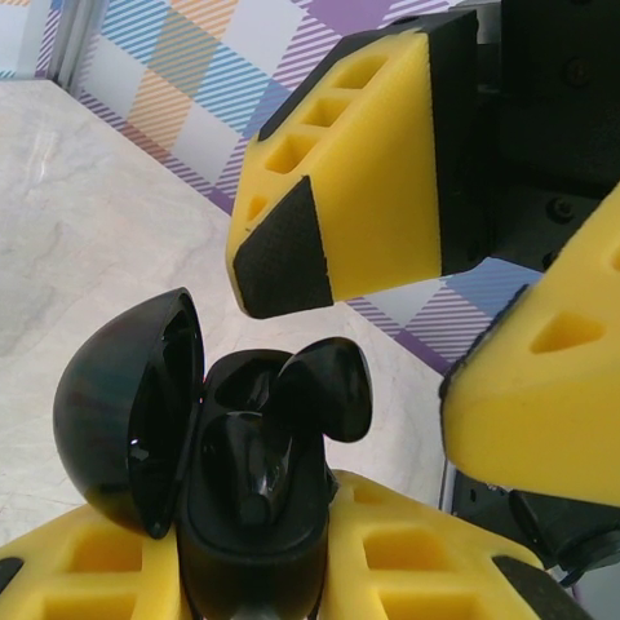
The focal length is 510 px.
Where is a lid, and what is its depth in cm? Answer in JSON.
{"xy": [128, 390], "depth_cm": 6.9}
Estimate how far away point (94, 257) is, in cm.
49.3
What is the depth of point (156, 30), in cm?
71.6
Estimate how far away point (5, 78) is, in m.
0.698
